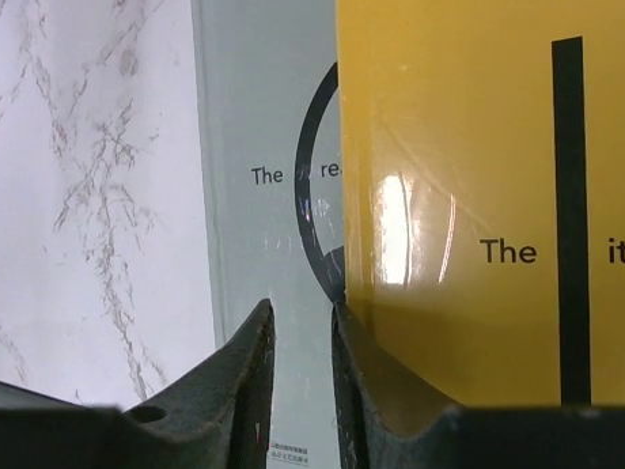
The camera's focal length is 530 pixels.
Which is nearest the camera out of pixel x=209, y=16 and pixel x=358, y=95?
pixel x=358, y=95
Camera-to-pixel x=192, y=337 range? (Unit: mm) Just the number.
228
At what distance from the camera does pixel x=515, y=278 appear? (Unit: mm) Just the number.
122
